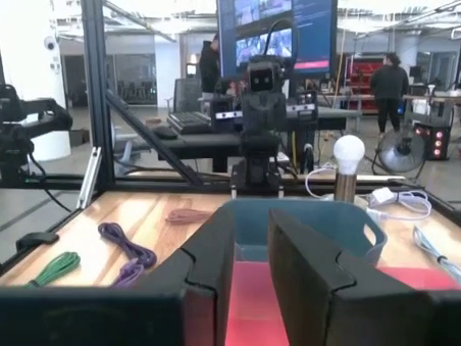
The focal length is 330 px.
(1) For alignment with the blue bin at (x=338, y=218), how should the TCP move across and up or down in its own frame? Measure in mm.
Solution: right by 164 and down by 195
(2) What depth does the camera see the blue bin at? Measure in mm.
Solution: 492
